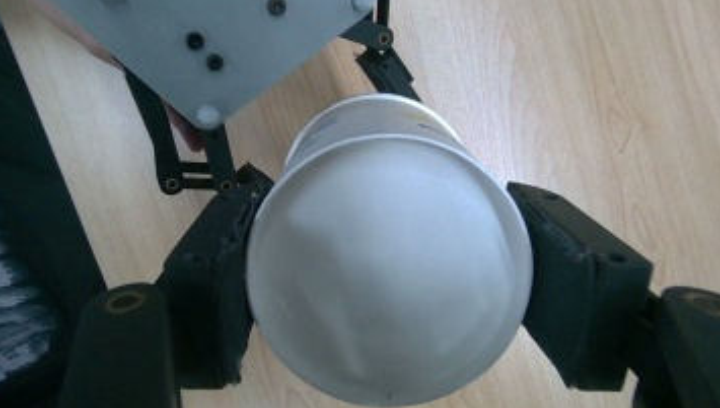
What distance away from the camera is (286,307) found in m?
0.083

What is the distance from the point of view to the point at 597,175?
31.0 centimetres

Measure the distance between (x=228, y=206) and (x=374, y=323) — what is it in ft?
0.120

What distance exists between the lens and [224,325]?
72 mm

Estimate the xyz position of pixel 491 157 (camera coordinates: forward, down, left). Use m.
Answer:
(0.309, -0.033, -0.091)

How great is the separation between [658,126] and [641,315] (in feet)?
0.955

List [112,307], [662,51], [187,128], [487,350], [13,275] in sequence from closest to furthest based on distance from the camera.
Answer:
[112,307] < [487,350] < [187,128] < [662,51] < [13,275]

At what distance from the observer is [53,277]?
0.353 metres

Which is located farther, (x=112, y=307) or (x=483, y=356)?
(x=483, y=356)

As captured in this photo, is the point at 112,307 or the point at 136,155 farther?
the point at 136,155

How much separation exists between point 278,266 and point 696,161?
338 millimetres

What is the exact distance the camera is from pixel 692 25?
0.972ft

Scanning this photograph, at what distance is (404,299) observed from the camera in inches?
3.26

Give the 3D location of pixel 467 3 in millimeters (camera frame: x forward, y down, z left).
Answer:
(295, -136, -72)

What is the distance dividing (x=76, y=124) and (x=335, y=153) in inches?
12.12

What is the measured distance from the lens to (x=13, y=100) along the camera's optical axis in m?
0.349

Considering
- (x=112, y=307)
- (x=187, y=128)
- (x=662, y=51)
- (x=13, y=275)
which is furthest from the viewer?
(x=13, y=275)

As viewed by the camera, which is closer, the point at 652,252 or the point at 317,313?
the point at 317,313

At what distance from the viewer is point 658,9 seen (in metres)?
0.295

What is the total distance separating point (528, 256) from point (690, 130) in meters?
0.303

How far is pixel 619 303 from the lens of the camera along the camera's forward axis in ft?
0.236

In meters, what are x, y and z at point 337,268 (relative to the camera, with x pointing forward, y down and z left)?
(0.081, 0.012, 0.004)

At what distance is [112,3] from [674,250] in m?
0.362
